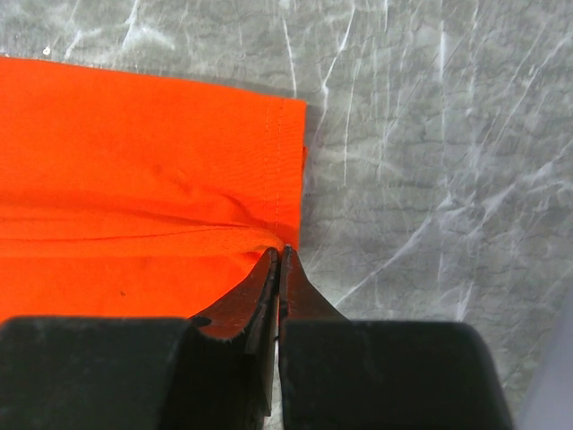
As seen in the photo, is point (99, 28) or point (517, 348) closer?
point (99, 28)

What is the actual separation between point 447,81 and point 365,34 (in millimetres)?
46

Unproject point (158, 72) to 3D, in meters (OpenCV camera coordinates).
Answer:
(-0.064, -0.066, 0.165)

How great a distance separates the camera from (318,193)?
18.1 centimetres

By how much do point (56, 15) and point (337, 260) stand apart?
177 mm

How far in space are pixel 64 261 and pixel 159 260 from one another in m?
0.050

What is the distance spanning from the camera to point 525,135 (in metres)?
0.179

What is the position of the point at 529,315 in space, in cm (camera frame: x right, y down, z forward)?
(13.7, 6.0, 20.3)

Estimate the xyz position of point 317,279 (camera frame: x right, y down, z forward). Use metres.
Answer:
(0.013, 0.036, 0.192)

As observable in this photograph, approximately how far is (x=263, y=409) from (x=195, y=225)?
119 mm

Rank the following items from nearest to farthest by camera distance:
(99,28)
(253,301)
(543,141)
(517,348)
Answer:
(253,301)
(99,28)
(543,141)
(517,348)

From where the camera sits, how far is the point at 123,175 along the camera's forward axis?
17.3cm

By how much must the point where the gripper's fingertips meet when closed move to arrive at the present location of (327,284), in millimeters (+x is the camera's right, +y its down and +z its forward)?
(24, 21, 44)

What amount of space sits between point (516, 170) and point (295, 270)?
13.9 centimetres

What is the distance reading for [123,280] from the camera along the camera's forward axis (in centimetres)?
18.8

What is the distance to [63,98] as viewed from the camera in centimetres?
16.5

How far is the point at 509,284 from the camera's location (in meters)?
0.198

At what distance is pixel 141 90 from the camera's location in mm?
165

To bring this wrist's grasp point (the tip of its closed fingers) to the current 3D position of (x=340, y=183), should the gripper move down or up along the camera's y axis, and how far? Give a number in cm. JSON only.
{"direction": "up", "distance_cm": 3.4}

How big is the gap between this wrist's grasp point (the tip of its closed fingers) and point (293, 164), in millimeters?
50

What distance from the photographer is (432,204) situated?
185 millimetres

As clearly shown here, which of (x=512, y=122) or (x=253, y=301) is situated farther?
(x=512, y=122)

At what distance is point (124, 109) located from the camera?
167mm

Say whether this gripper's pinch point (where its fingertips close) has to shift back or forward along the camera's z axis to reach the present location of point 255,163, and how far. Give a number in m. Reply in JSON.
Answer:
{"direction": "forward", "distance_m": 0.025}

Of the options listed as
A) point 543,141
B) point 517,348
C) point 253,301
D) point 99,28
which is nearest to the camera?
point 253,301

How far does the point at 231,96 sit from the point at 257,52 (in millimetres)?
24
